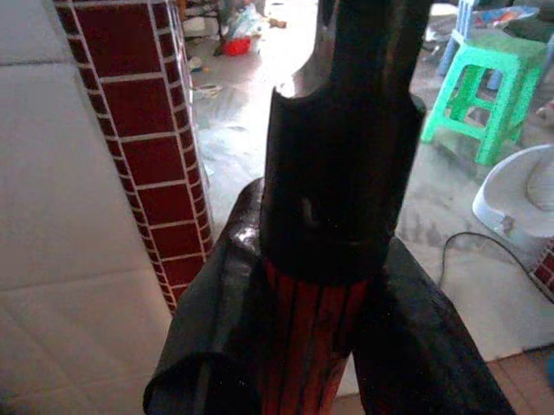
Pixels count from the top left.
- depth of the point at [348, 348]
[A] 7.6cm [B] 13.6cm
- A
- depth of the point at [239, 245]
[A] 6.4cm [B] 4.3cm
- A
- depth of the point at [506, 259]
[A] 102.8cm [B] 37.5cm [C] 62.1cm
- A
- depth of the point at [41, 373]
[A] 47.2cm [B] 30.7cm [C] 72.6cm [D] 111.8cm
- A
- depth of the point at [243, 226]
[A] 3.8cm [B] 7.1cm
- B
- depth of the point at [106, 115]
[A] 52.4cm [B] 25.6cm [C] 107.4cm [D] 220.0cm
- B
